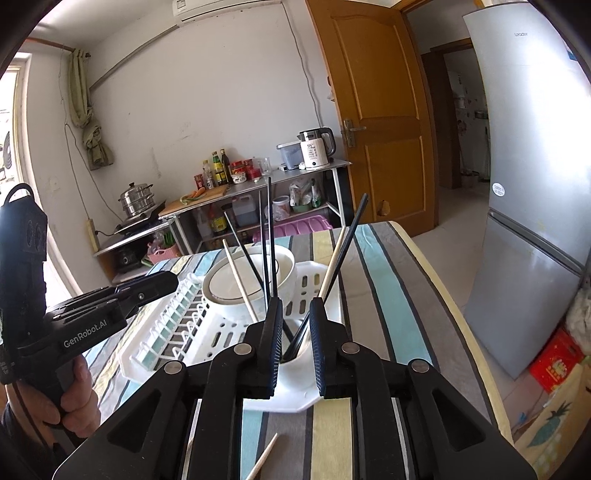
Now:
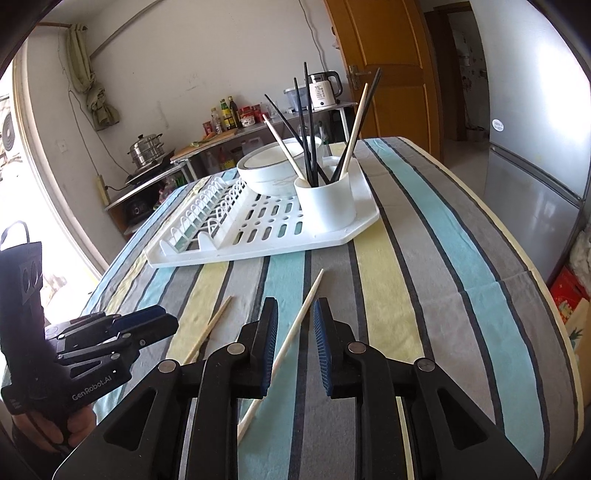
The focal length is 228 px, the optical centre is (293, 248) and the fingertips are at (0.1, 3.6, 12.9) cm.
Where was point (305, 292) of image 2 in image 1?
[258, 454]
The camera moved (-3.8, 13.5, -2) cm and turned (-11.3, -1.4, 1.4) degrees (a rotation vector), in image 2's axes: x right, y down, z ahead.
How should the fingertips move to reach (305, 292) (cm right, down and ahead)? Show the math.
Match in image 1: (258, 454)
Lens distortion: too large to triangulate
Depth ≈ 22.0 cm
Right of the camera = (x − centre x) × depth / focal length = (305 − 293) × 22.0 / 228 = 1.2 cm
Down from the camera = (y − centre y) × depth / focal length = (292 − 248) × 22.0 / 228 = 4.2 cm
From the fingertips = (right, down, depth) − fingertips = (1.2, 4.2, 22.0) − (0.1, 3.6, 12.9) = (1.1, 0.6, 9.1) cm
Is that point where the fingertips would close? no
